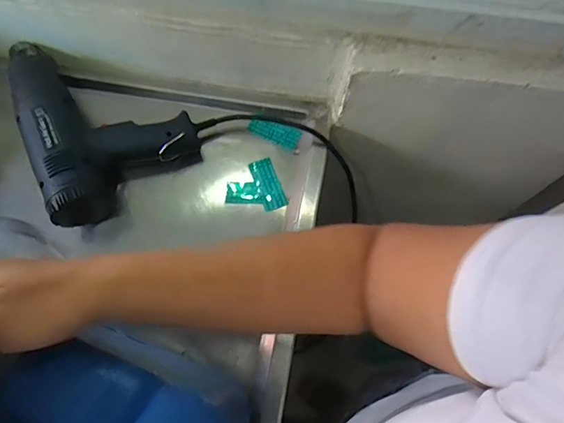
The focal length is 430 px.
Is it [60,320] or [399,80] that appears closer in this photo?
[60,320]

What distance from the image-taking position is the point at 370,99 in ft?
1.559

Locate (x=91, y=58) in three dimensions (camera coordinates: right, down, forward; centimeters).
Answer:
(-24.7, -19.8, 54.3)

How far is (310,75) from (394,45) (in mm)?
102

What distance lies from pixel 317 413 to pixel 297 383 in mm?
96

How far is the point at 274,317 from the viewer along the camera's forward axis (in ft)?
1.006

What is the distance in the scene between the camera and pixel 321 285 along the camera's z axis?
30.4cm

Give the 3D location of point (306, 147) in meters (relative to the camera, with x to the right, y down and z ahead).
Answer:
(0.030, -0.080, 0.539)

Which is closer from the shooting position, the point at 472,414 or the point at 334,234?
the point at 472,414

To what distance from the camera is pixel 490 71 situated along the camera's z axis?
427 mm

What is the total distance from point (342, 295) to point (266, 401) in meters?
0.195

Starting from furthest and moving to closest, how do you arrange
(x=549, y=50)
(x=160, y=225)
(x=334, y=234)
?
(x=160, y=225), (x=549, y=50), (x=334, y=234)

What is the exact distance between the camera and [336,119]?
52.4 cm

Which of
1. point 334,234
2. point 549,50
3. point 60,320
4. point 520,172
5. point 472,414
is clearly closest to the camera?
point 472,414

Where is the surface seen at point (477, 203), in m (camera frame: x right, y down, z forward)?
(0.295, -0.012, 0.660)

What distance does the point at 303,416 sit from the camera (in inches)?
47.15

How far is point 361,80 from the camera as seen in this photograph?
443mm

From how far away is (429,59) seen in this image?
434 millimetres

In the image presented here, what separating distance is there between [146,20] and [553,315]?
463mm

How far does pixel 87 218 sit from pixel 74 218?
0.015 metres

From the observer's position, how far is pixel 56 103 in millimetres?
482

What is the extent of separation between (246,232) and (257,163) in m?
0.087

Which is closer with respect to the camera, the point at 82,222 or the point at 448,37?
the point at 448,37
